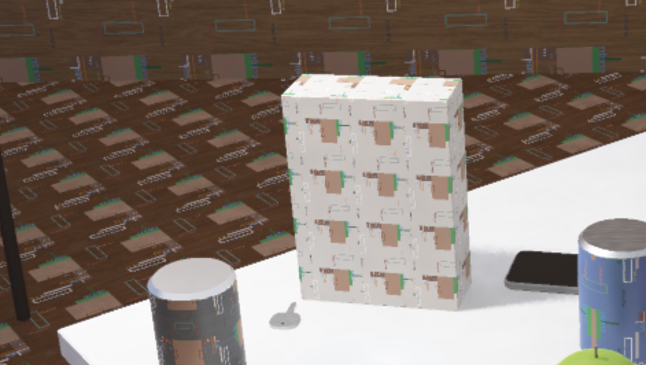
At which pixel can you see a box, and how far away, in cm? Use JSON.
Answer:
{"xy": [379, 190], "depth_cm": 129.5}

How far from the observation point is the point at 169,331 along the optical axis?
117.6 centimetres

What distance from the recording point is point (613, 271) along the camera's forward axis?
3.828 ft

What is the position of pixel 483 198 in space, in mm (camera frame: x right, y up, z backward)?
(177, -17, -1552)

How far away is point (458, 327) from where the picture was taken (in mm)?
1294

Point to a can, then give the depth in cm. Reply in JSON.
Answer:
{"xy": [621, 288], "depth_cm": 117.1}

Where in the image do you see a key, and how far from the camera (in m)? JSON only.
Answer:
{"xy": [285, 319], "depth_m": 1.330}

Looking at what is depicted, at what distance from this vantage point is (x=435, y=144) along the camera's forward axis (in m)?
1.259

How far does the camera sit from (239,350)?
1.202 m

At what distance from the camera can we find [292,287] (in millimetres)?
1395

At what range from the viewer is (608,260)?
1165mm

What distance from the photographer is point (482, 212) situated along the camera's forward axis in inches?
59.83
